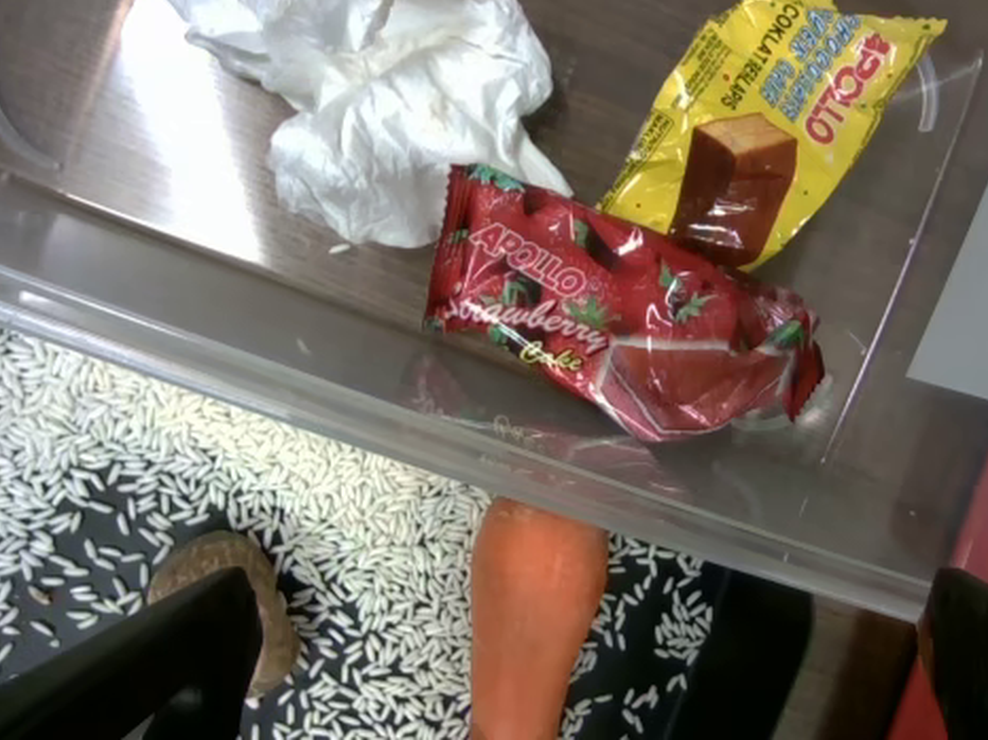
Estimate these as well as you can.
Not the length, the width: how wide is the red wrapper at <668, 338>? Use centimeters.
4.9 cm
